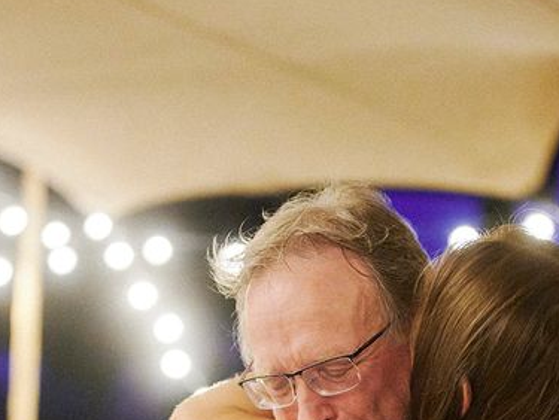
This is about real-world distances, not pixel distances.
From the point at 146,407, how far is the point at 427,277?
3.29 meters

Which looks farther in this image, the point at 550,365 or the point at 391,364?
the point at 391,364

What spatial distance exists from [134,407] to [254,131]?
3.97 ft

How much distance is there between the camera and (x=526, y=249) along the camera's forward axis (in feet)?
4.55

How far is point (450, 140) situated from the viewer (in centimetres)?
395

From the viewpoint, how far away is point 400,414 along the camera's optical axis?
62.9 inches

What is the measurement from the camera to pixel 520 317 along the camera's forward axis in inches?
51.4

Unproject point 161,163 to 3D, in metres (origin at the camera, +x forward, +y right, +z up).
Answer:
(4.40, -0.41, 0.16)

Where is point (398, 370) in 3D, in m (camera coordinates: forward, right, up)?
(1.62, 0.15, -0.21)

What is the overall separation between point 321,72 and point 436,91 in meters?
0.34

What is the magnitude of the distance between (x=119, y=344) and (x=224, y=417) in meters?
3.13

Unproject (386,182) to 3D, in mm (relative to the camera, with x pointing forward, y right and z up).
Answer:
(4272, 366, 94)

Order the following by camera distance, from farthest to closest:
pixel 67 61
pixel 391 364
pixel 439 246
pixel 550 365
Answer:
pixel 439 246
pixel 67 61
pixel 391 364
pixel 550 365

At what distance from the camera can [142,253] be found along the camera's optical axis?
15.4 ft

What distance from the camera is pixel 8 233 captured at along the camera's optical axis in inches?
190

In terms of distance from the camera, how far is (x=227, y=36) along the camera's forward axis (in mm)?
3415

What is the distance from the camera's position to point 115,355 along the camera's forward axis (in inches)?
186

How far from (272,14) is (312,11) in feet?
0.41

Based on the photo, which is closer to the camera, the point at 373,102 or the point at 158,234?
the point at 373,102

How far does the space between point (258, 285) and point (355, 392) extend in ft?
0.63

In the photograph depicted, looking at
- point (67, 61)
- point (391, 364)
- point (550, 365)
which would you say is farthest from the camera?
point (67, 61)

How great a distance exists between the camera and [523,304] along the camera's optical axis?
4.31 ft

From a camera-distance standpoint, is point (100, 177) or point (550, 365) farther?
point (100, 177)
